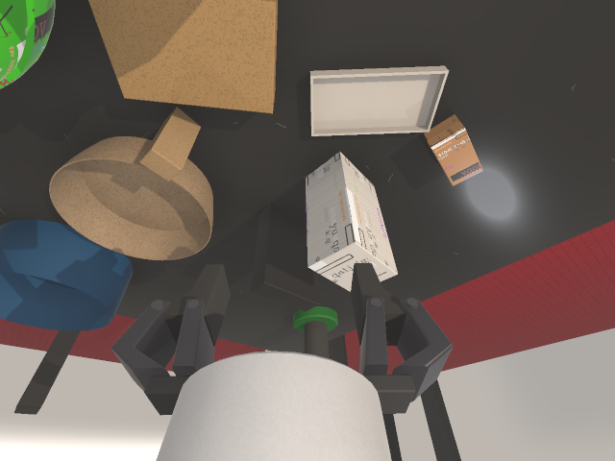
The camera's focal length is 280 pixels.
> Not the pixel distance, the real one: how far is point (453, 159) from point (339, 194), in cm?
11.4 cm
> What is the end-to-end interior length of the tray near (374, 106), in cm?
10.4 cm
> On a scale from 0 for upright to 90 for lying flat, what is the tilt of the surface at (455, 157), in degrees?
90°
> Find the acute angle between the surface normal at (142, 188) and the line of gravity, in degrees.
0°
